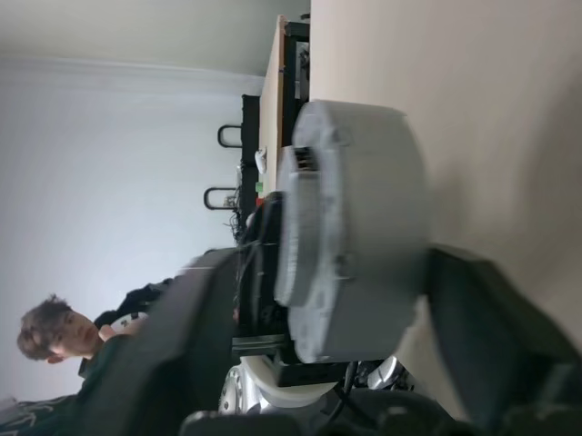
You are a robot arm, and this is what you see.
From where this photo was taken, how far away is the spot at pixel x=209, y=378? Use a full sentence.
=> In camera coordinates, the spot at pixel x=209, y=378 has a depth of 79 mm.
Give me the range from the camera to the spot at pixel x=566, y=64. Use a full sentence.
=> The spot at pixel x=566, y=64 appears at a camera distance of 132 mm.
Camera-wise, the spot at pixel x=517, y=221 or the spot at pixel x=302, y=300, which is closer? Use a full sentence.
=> In the comparison between the spot at pixel x=517, y=221 and the spot at pixel x=302, y=300, the closer to the camera is the spot at pixel x=302, y=300.
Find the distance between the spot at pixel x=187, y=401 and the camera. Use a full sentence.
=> Looking through the camera, the spot at pixel x=187, y=401 is about 69 mm away.
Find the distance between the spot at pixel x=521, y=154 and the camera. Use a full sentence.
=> The distance from the camera to the spot at pixel x=521, y=154 is 150 mm.
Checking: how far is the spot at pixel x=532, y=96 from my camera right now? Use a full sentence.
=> The distance between the camera and the spot at pixel x=532, y=96 comes out to 145 mm.
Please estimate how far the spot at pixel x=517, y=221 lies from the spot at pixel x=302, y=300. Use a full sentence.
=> The spot at pixel x=517, y=221 and the spot at pixel x=302, y=300 are 105 mm apart.
